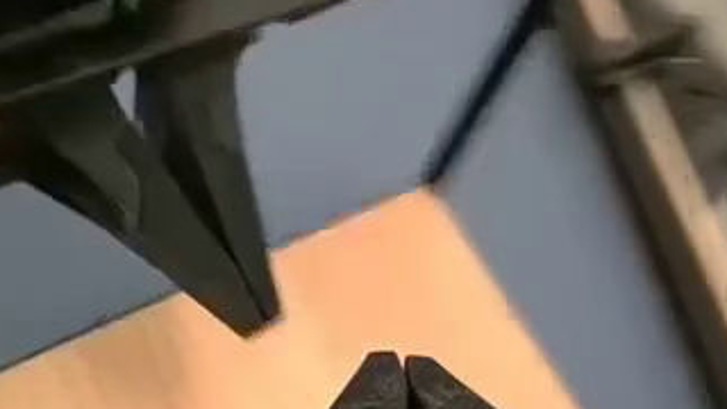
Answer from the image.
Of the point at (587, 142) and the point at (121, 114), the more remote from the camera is the point at (587, 142).
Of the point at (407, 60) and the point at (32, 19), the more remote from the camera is the point at (407, 60).
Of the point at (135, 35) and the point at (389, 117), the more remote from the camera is the point at (389, 117).
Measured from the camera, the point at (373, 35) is 40.2 cm away.
